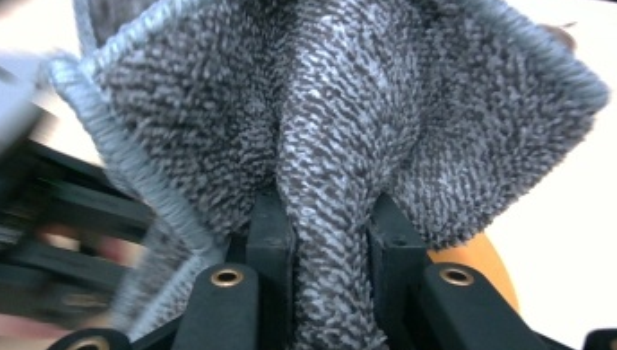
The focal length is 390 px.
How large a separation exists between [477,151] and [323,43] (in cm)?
4.4

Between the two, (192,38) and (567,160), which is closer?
(192,38)

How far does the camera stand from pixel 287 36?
0.092 meters

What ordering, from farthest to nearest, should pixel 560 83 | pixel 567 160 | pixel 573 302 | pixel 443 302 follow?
pixel 567 160 > pixel 573 302 > pixel 560 83 > pixel 443 302

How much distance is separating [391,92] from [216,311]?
59 mm

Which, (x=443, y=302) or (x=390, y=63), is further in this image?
(x=390, y=63)

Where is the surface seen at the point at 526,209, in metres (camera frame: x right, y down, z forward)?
(0.144, 0.023, 0.266)

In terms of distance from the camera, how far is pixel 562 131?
0.088m

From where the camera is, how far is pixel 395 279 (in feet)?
0.249

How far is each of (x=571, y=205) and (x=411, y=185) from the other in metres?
0.221

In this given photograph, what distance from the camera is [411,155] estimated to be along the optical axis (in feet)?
0.339

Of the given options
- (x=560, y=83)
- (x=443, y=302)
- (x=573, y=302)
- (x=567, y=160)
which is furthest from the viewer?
(x=567, y=160)

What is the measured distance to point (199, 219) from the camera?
89 mm

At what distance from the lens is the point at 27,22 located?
16.84 inches

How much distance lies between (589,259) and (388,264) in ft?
0.760

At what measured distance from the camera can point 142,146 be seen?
0.079 metres

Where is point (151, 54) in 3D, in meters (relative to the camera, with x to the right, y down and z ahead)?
(-0.031, -0.024, 0.077)

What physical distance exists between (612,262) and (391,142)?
0.231 meters

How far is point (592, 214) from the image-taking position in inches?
10.33

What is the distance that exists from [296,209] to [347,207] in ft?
0.035

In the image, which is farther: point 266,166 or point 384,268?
point 266,166

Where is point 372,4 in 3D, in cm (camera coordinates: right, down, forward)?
(1.4, -3.8, 8.8)

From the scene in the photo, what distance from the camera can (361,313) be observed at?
0.076 m
